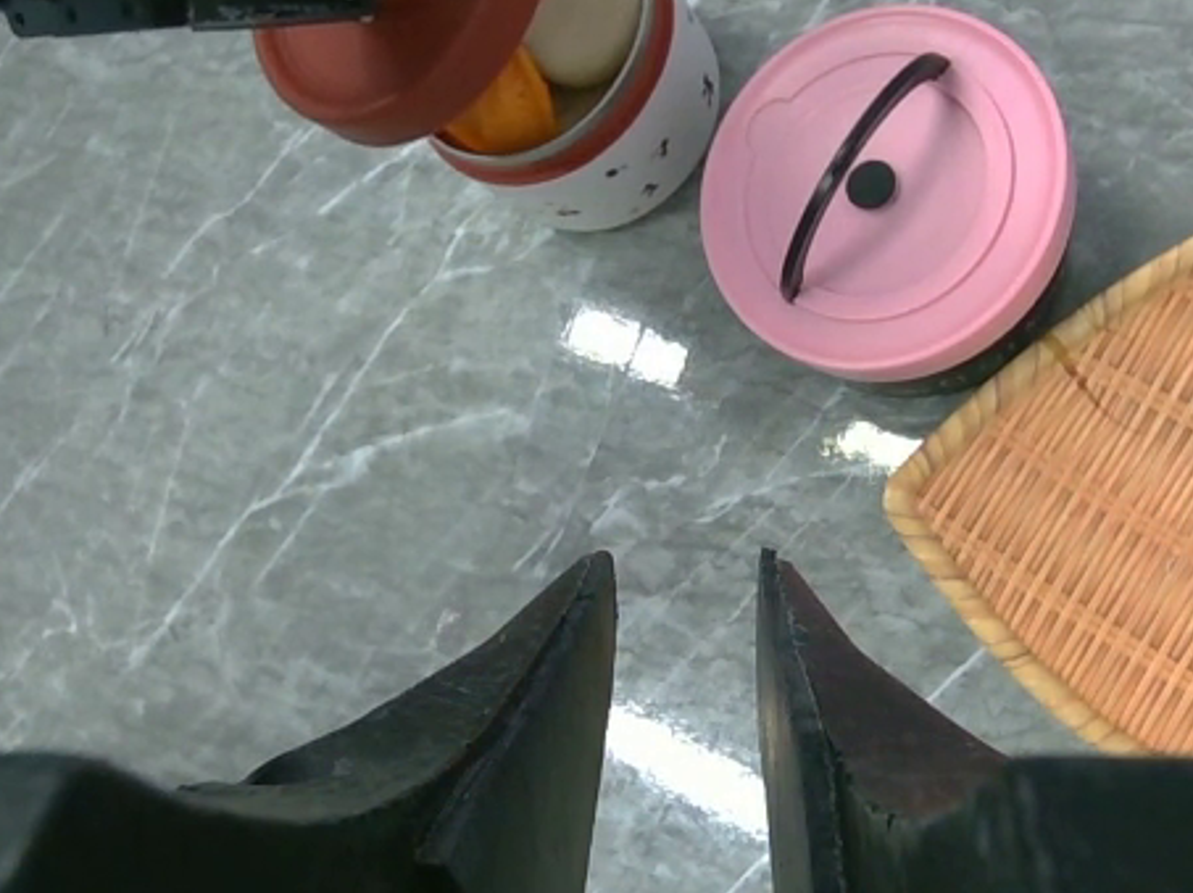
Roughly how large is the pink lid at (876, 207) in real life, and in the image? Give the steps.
True size ≈ 11.9 cm
Edge pixels: (754, 330), (1026, 58)
Size in pixels = sqrt((1026 - 754)^2 + (330 - 58)^2) = 385 px
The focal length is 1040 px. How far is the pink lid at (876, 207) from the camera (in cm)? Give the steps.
Distance from the camera = focal length * true size / size in pixels = 1040 * 11.9 / 385 = 32.1 cm
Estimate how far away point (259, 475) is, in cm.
50.5
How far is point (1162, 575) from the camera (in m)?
0.35
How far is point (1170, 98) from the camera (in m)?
0.38
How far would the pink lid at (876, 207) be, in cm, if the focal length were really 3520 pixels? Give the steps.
Distance from the camera = focal length * true size / size in pixels = 3520 * 11.9 / 385 = 108.8 cm
